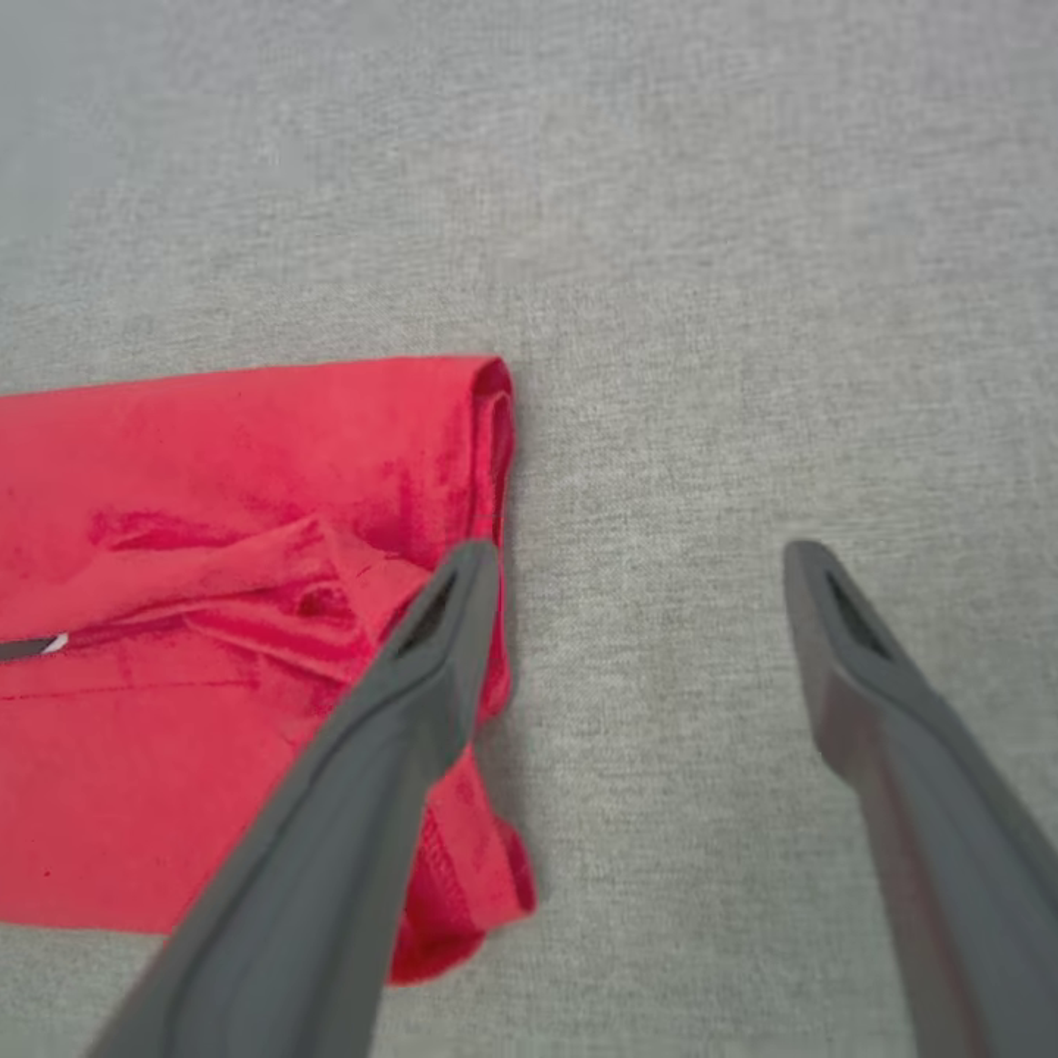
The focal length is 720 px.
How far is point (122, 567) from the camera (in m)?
0.182
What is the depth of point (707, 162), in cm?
19.6
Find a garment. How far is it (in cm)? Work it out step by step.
Position in the image: (55, 592)
Opposite edges: (91, 388), (114, 928)
Apparent size = sqrt((114 - 91)^2 + (928 - 388)^2) = 540 px
Actual size ≈ 14.4 cm
Depth = focal length * actual size / apparent size = 720 * 14.4 / 540 = 19.2 cm
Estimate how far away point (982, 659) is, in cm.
15.1
